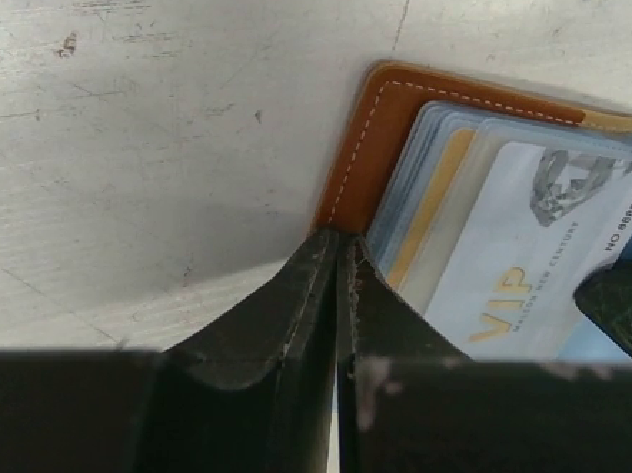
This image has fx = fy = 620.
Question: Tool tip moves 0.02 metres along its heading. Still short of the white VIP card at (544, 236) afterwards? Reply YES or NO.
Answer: NO.

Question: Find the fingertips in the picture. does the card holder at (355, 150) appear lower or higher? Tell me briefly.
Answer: The card holder at (355, 150) is higher in the picture.

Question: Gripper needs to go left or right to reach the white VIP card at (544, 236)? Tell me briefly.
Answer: Right, I think.

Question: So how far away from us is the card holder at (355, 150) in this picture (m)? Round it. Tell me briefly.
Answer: Close to 0.14 metres.

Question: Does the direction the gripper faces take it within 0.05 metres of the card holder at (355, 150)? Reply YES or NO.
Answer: YES.

